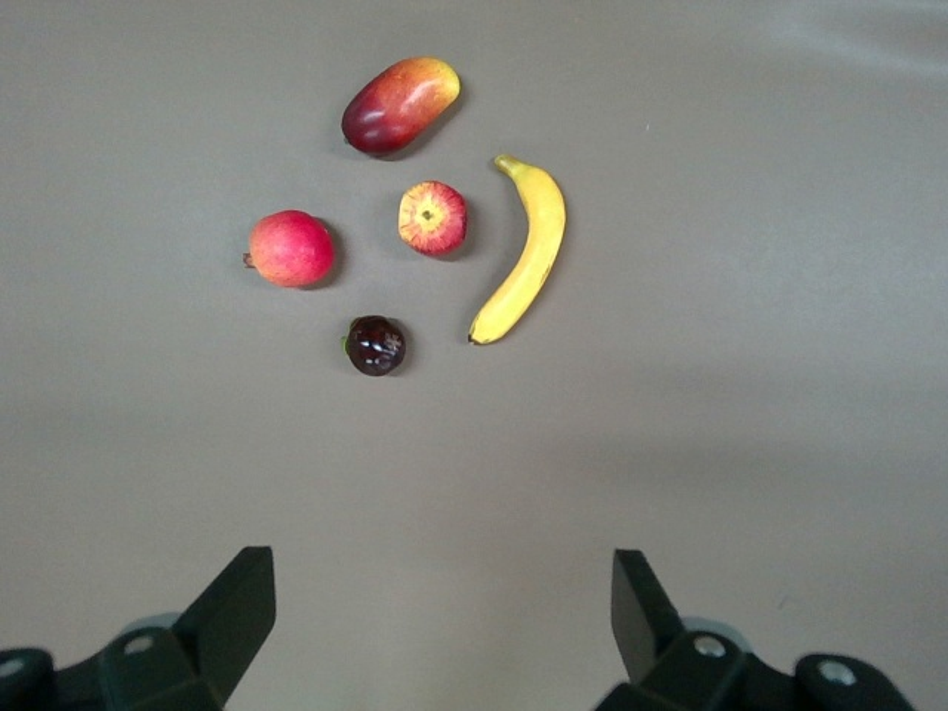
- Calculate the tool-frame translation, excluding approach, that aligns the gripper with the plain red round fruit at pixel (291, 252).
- It's 16.8 cm to the left and 13.2 cm up in the gripper's frame.
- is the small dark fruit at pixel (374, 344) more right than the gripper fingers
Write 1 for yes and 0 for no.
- 0
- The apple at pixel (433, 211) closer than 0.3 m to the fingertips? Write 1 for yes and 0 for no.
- 0
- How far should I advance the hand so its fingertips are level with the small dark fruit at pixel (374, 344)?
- 40.3 cm in the pointing direction.
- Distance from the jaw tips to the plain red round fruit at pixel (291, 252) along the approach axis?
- Still 39.0 cm.
